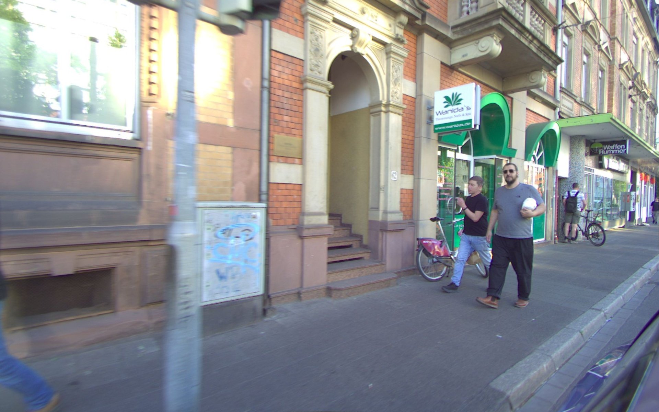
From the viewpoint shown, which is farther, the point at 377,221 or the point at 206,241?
the point at 377,221

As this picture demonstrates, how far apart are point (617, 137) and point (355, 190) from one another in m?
12.1

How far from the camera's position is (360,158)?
609 cm

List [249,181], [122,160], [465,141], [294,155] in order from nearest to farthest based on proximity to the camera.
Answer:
[122,160]
[249,181]
[294,155]
[465,141]

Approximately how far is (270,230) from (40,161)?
2.31 metres

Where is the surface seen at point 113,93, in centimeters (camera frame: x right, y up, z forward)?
(-213, 104, 342)

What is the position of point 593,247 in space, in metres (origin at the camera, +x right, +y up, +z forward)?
(7.84, -1.26, 9.96)

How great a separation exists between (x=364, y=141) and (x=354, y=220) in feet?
4.53

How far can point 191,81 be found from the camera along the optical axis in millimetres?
1618

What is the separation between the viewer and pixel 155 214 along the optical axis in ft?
11.3

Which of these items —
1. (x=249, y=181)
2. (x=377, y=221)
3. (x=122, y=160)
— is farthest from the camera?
(x=377, y=221)

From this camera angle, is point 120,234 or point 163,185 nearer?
point 120,234

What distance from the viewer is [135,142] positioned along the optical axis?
330cm

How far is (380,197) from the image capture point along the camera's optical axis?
567cm

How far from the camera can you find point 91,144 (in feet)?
10.3

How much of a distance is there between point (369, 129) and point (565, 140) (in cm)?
969

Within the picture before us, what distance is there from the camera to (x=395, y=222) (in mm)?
5639

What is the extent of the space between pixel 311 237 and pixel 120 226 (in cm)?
224

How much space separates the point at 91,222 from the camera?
3.05 meters

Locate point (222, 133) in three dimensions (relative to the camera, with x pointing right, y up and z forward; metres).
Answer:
(-1.16, 0.74, 3.84)

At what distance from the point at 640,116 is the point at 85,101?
2807 cm

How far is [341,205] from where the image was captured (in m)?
6.46
